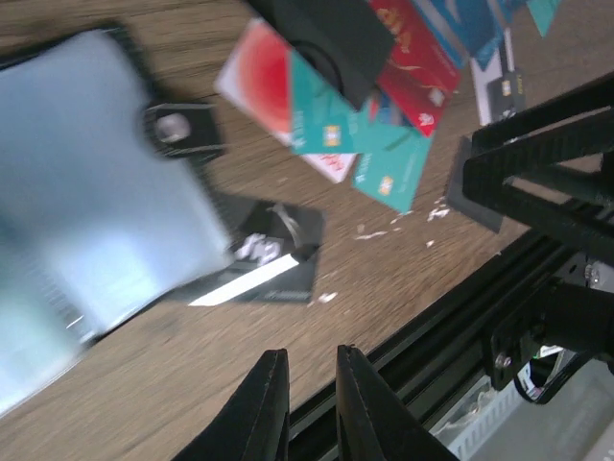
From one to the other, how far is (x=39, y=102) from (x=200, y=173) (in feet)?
0.199

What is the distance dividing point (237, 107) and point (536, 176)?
0.473ft

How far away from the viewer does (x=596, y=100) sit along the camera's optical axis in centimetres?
15.4

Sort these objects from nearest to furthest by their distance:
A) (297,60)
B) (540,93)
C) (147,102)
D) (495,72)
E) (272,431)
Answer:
(272,431)
(147,102)
(297,60)
(495,72)
(540,93)

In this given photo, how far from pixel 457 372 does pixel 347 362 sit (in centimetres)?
27.4

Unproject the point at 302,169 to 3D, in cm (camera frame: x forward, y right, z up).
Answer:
(20.1, -0.4, 3.4)

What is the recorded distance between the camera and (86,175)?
0.135 meters

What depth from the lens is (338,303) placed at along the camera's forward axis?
230 millimetres

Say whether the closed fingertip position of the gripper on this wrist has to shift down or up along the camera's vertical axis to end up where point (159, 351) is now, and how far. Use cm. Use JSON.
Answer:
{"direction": "down", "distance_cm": 1.9}

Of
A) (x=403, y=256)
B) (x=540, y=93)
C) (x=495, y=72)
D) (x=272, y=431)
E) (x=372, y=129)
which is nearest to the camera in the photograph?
(x=272, y=431)

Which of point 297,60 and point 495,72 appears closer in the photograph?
point 297,60

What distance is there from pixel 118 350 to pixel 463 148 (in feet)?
0.838

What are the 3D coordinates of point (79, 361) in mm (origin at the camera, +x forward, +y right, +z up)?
(153, -95, -52)

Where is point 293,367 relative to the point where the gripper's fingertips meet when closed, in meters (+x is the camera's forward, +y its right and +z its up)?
(0.122, -0.011, -0.042)

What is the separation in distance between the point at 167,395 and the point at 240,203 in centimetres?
9.7

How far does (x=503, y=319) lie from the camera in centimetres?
32.8

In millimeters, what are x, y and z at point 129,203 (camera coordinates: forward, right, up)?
(145, -70, 12)

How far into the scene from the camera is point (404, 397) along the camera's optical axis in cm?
27.9

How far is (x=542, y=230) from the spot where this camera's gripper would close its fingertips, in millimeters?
93

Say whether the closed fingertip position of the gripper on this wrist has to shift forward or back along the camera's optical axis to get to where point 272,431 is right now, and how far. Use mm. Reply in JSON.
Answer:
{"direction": "back", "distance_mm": 26}

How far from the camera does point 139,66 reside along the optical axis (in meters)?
0.146

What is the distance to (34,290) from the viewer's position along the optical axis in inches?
5.17

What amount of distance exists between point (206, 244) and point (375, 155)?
118mm

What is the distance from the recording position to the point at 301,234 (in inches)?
8.13

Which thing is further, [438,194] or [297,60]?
[438,194]

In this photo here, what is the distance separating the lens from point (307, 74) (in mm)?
194

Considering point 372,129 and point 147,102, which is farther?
point 372,129
